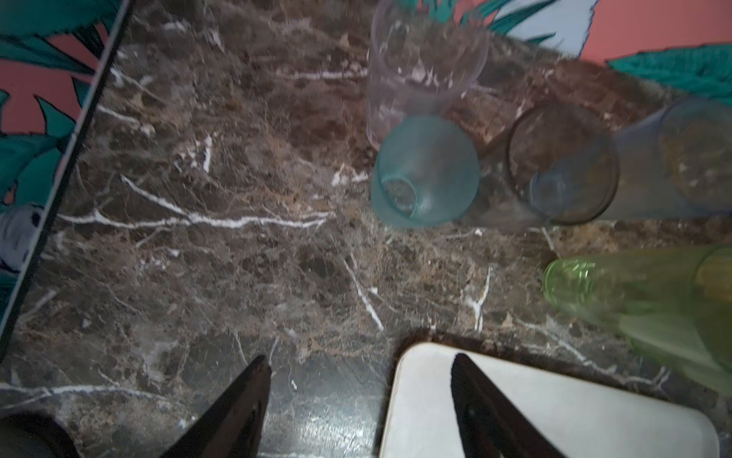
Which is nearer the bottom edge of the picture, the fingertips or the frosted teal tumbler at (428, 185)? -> The fingertips are nearer the bottom of the picture than the frosted teal tumbler at (428, 185).
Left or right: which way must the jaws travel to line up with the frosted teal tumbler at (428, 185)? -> Right.
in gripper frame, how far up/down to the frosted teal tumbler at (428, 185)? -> Shift 23 millimetres up.
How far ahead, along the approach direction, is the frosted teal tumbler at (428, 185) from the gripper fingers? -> Estimated 123 millimetres.
